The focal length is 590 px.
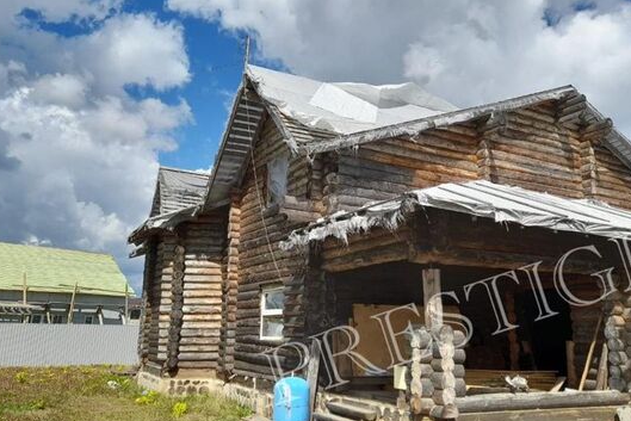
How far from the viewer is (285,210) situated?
1093 cm

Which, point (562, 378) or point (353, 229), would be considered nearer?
point (353, 229)

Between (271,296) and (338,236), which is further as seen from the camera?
(271,296)

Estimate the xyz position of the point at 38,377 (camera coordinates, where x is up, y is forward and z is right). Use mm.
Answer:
(-5919, 21323, -9816)

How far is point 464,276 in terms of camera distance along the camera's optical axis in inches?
506

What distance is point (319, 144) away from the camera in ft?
34.9

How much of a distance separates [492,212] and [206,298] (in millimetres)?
10600

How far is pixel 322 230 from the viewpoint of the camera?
8856 mm

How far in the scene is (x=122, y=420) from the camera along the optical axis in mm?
12535

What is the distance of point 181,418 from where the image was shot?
12.7 metres

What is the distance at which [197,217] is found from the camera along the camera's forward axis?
16364 millimetres

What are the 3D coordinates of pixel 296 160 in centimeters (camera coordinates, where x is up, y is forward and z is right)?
(106, 1242, -40)

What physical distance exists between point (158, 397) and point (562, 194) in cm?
1137

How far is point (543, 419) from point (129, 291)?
36.9 m

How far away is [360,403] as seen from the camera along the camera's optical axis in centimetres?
922

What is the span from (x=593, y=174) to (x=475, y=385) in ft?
21.7

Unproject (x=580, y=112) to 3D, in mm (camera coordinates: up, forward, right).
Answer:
(2308, 13632, 6248)

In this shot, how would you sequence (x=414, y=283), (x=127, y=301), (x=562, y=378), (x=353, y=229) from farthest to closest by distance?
(x=127, y=301) → (x=414, y=283) → (x=562, y=378) → (x=353, y=229)

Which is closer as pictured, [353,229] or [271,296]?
[353,229]

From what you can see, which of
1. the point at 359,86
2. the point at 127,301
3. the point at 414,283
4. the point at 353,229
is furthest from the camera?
the point at 127,301

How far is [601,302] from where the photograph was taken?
9.67 meters

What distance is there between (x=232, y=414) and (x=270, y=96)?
693 centimetres

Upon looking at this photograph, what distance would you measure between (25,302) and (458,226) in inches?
1314
